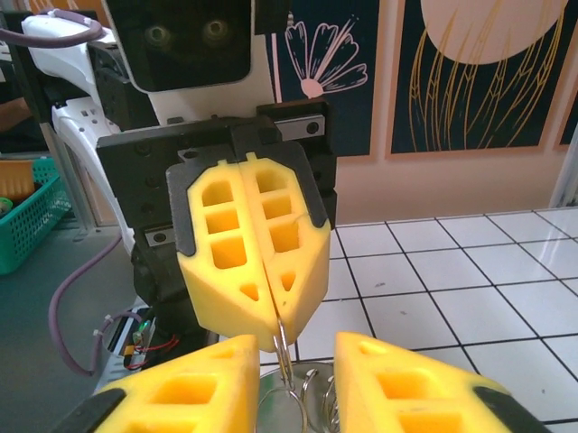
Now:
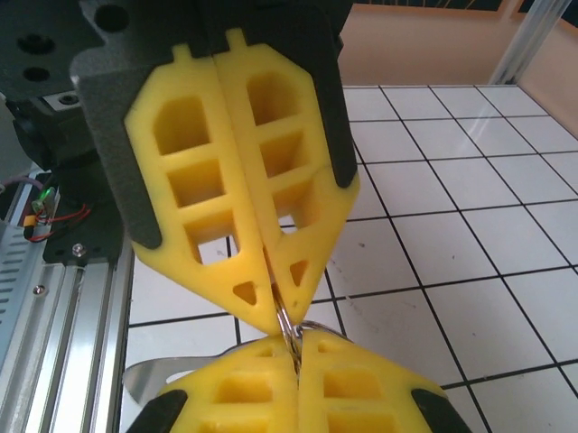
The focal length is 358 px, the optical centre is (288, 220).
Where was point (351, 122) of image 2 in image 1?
[411, 252]
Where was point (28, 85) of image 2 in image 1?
moved
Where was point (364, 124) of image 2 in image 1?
[424, 253]
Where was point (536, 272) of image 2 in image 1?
out of view
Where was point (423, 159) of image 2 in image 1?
[489, 284]
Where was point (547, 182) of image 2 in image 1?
out of view
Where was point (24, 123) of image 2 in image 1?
[141, 268]
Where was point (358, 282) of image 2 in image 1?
hidden
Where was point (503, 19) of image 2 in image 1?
[546, 151]
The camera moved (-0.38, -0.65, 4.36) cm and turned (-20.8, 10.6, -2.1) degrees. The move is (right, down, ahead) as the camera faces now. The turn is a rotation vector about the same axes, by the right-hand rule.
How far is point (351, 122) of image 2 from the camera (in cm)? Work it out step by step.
Match in image 1: (411, 252)
Lens distortion: small
Without the rotation = (411, 252) rotated by (20.8, -10.6, 2.1) degrees = (344, 124)
Disparity in x = 344 - 351 = -7 px, too small to triangulate
Depth ~ 57.1 cm
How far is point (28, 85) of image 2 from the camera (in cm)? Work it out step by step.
Match in image 1: it moved, so can't triangulate
Depth ~ 9.2 cm
